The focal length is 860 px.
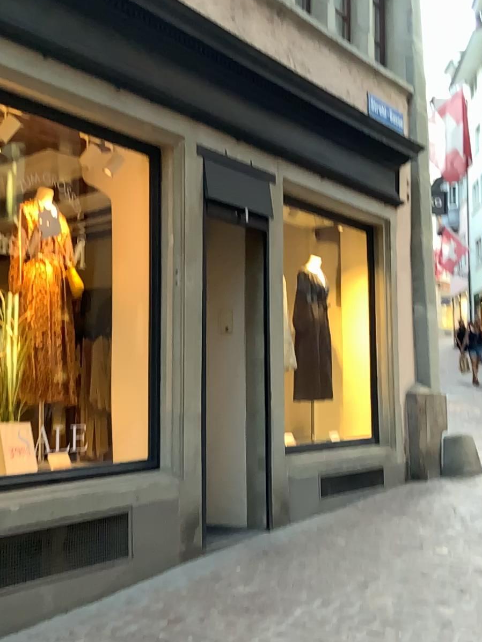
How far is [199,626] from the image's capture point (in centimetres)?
398

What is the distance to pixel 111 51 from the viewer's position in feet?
15.3

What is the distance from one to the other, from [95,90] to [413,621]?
310 cm

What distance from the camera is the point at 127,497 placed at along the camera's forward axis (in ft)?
15.5

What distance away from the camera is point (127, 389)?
478cm

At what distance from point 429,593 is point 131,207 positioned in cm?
262

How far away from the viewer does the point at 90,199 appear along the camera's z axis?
4808 mm

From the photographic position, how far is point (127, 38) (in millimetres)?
4755

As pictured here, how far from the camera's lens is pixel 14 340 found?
4.79 meters

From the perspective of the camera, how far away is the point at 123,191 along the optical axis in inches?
190

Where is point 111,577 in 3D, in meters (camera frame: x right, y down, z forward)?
(-0.69, 1.37, 4.55)

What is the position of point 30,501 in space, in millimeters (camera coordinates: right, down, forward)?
(-1019, 875, 4141)

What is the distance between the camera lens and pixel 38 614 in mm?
4117

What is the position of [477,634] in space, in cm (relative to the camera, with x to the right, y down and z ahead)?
(105, 139, 378)
